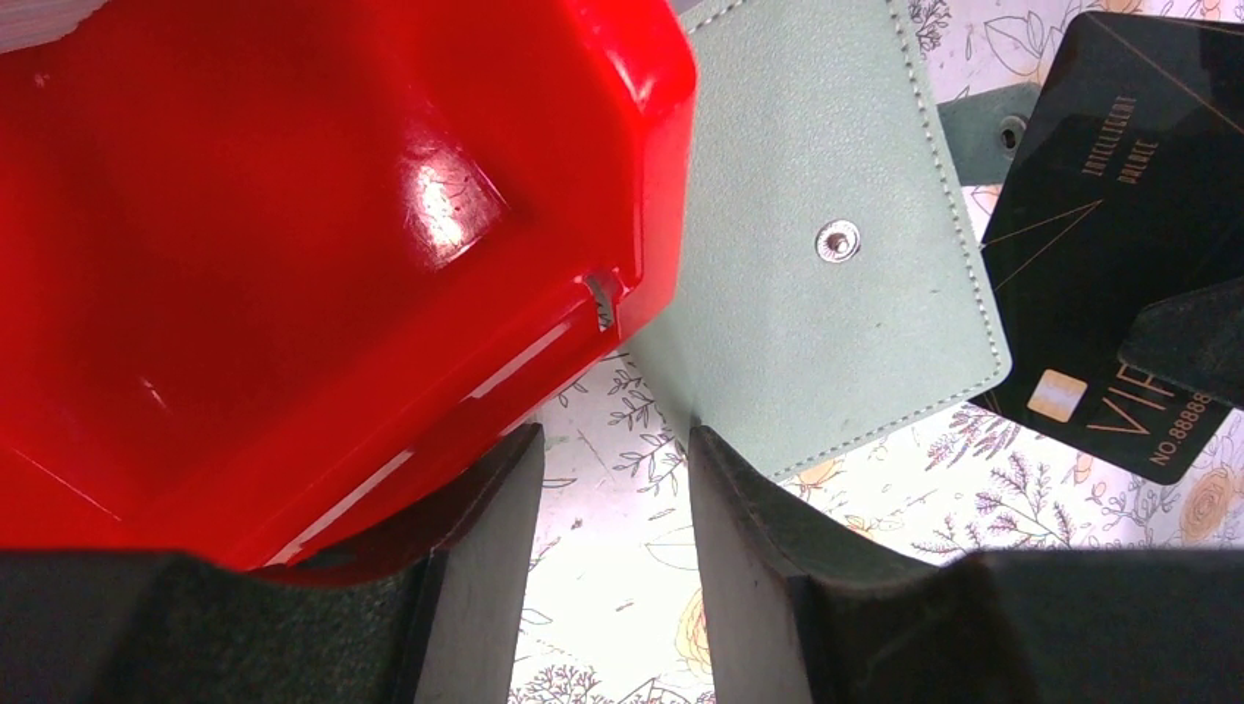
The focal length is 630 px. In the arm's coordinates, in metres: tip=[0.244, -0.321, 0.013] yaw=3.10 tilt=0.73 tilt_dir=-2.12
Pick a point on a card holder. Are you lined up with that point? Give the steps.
Card holder: at (822, 338)
Spot straight below the gripper: (600, 424)
Gap right in the image ~ 0.037 m
Gap up in the image ~ 0.027 m
Image right, in the arm's axes = (cos(yaw), sin(yaw)) = (cos(3.10), sin(3.10)) = (-0.999, 0.042)
Image up, in the arm's axes = (-sin(yaw), cos(yaw)) = (-0.042, -0.999)
Move = gap right * image right + gap up * image up = 0.037 * (-0.999, 0.042) + 0.027 * (-0.042, -0.999) = (-0.038, -0.025) m
New position = tip + move = (0.244, -0.321) + (-0.038, -0.025) = (0.206, -0.346) m
Distance to move = sqrt((-0.038)**2 + (-0.025)**2) = 0.045 m
Lined up (within 0.02 m)? 0.045 >= 0.02, so no
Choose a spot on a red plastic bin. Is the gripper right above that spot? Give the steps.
Red plastic bin: at (335, 191)
Spot straight below the gripper: (600, 424)
Gap right in the image ~ -0.055 m
Gap up in the image ~ 0.057 m
Image right, in the arm's axes = (cos(yaw), sin(yaw)) = (cos(3.10), sin(3.10)) = (-0.999, 0.042)
Image up, in the arm's axes = (-sin(yaw), cos(yaw)) = (-0.042, -0.999)
Move = gap right * image right + gap up * image up = -0.055 * (-0.999, 0.042) + 0.057 * (-0.042, -0.999) = (0.053, -0.059) m
New position = tip + move = (0.244, -0.321) + (0.053, -0.059) = (0.297, -0.380) m
Distance to move = sqrt(0.053**2 + (-0.059)**2) = 0.079 m
Lined up (within 0.02 m)? 0.079 >= 0.02, so no
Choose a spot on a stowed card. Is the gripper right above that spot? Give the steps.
Stowed card: at (1117, 226)
Spot straight below the gripper: (600, 424)
Gap right in the image ~ 0.086 m
Gap up in the image ~ 0.051 m
Image right, in the arm's axes = (cos(yaw), sin(yaw)) = (cos(3.10), sin(3.10)) = (-0.999, 0.042)
Image up, in the arm's axes = (-sin(yaw), cos(yaw)) = (-0.042, -0.999)
Move = gap right * image right + gap up * image up = 0.086 * (-0.999, 0.042) + 0.051 * (-0.042, -0.999) = (-0.088, -0.047) m
New position = tip + move = (0.244, -0.321) + (-0.088, -0.047) = (0.156, -0.368) m
Distance to move = sqrt((-0.088)**2 + (-0.047)**2) = 0.100 m
Lined up (within 0.02 m)? 0.100 >= 0.02, so no
